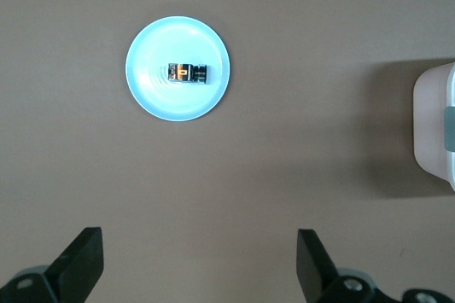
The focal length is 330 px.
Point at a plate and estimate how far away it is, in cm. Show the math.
Position in the image: (149, 89)
Edges: (125, 69), (230, 69)
Apparent size = 230 - 125 = 105 px
Actual size: about 18.6 cm
Depth = focal length * actual size / apparent size = 330 * 18.6 / 105 = 58.5 cm
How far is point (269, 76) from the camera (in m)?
0.607
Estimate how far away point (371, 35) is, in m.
0.603
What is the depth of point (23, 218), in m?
0.622
